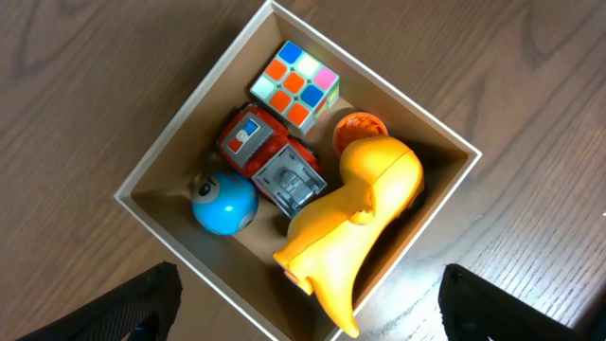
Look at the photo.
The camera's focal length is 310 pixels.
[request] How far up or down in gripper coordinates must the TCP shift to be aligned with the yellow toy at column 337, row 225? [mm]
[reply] Down 50 mm
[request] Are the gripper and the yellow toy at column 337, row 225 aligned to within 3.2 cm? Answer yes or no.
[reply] No
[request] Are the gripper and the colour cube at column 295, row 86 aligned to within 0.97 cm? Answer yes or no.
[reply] No
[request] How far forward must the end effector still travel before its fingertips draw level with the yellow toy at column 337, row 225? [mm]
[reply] 96 mm
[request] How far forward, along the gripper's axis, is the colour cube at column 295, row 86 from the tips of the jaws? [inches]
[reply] 7.6 in
